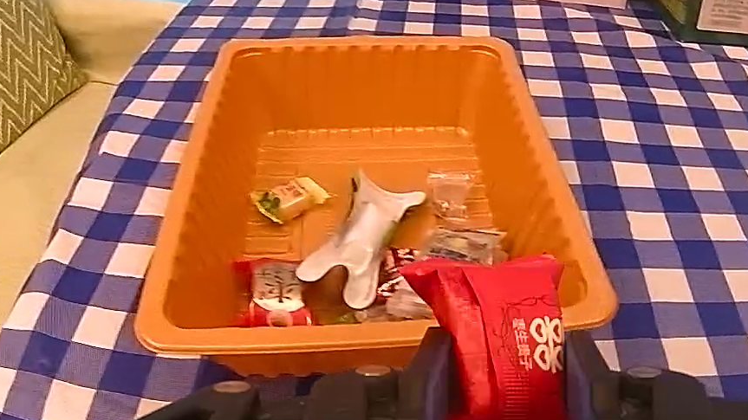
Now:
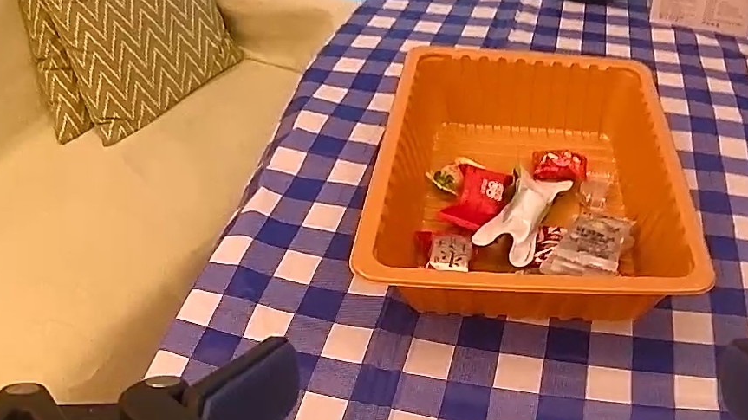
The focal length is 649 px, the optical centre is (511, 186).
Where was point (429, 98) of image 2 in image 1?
[246, 102]
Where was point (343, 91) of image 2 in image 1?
[158, 104]
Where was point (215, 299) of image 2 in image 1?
[9, 376]
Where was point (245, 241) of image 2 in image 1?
[41, 299]
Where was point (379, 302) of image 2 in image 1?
[193, 367]
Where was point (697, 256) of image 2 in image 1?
[588, 271]
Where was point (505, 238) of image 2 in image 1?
[339, 271]
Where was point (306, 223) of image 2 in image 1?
[109, 270]
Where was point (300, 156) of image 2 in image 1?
[105, 186]
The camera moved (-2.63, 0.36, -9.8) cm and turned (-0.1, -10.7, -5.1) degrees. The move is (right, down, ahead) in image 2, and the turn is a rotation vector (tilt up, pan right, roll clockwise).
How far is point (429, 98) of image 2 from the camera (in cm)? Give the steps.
Same point in image 1: (246, 102)
Lens distortion: too large to triangulate
Depth ≈ 55.9 cm
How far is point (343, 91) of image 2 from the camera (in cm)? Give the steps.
Same point in image 1: (158, 104)
Lens distortion: too large to triangulate
Depth ≈ 61.7 cm
